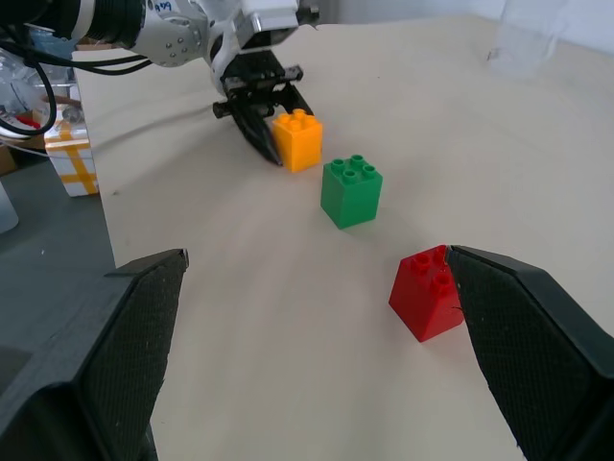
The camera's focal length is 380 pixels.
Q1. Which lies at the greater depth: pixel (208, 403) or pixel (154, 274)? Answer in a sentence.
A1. The more distant is pixel (208, 403).

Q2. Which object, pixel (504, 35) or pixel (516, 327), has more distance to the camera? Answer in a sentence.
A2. Pixel (504, 35), it's more distant.

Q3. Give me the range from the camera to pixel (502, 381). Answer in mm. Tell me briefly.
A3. Depth: 76 mm.

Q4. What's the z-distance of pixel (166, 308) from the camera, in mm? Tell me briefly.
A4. Roughly 87 mm from the viewpoint.

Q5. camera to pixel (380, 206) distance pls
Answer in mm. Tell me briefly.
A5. Somewhere near 305 mm.

